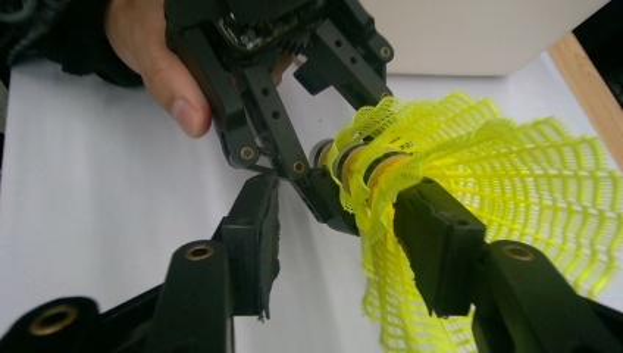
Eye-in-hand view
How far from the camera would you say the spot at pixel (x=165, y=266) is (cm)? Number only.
19

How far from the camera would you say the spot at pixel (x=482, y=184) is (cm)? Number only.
13

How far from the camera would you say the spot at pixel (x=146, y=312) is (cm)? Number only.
6

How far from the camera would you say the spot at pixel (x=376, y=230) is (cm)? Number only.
9

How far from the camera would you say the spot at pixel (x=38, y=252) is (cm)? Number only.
18

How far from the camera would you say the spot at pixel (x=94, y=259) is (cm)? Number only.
18

